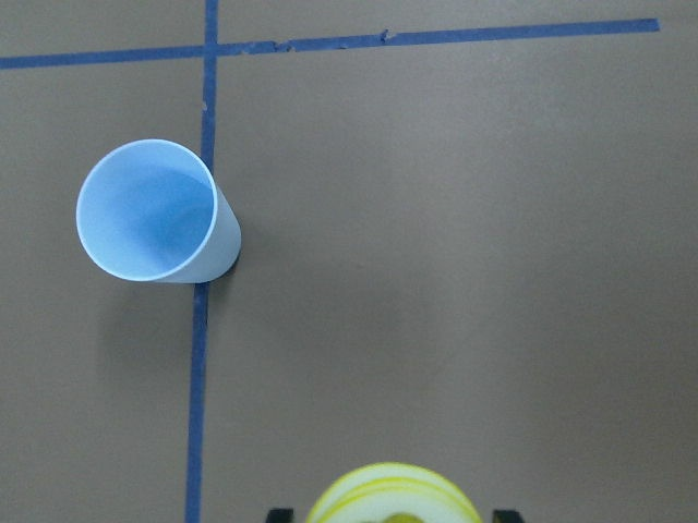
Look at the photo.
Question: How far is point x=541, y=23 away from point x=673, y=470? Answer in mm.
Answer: Roughly 308 mm in a straight line.

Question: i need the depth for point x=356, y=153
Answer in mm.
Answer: It's roughly 352 mm from the lens.

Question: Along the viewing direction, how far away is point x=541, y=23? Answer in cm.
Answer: 36.0 cm.

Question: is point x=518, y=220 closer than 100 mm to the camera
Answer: no

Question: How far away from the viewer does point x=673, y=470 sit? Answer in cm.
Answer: Maybe 30.3 cm.

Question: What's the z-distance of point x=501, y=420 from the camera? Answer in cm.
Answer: The camera is 31.5 cm from point x=501, y=420.

